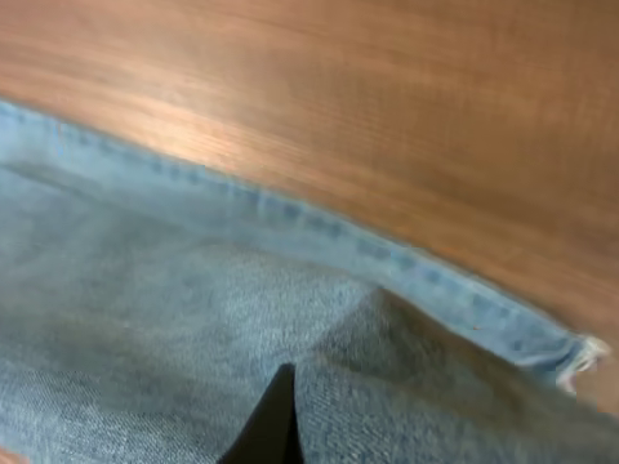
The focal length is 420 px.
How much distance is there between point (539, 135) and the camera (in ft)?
0.755

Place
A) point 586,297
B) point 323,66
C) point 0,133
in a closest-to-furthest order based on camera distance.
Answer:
point 586,297 → point 323,66 → point 0,133

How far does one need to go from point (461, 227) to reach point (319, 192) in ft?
0.277

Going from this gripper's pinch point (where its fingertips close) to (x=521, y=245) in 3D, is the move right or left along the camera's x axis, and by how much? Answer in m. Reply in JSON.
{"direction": "right", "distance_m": 0.117}

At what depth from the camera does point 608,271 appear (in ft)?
0.717

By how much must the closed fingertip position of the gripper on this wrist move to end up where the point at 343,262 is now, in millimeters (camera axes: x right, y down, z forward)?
(21, -17, 143)

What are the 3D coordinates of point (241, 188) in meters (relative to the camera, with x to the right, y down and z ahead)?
(-0.042, -0.027, 0.257)

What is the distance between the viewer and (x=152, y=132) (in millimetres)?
285

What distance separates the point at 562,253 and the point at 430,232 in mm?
69

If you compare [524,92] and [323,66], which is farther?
[323,66]

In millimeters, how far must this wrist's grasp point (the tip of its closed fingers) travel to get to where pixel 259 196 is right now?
172

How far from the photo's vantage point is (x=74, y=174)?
0.287 metres

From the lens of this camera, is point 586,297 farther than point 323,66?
No

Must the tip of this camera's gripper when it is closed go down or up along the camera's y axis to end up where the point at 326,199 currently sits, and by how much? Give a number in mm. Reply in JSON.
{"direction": "up", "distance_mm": 54}

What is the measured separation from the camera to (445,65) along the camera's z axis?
244mm

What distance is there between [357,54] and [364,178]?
77mm

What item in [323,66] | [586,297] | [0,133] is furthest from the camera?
[0,133]

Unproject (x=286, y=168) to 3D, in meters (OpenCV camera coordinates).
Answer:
(-0.014, -0.040, 0.261)

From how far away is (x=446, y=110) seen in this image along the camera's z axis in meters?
0.242

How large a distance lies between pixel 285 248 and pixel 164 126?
12.3cm

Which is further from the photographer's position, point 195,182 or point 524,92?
point 195,182

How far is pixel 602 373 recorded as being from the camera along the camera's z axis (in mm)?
216

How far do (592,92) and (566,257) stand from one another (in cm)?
9.1

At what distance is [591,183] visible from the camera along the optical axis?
0.731ft

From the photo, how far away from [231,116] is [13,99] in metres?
0.182

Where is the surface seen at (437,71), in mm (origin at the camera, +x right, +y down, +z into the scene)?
(75, -94, 245)

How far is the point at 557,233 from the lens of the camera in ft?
0.738
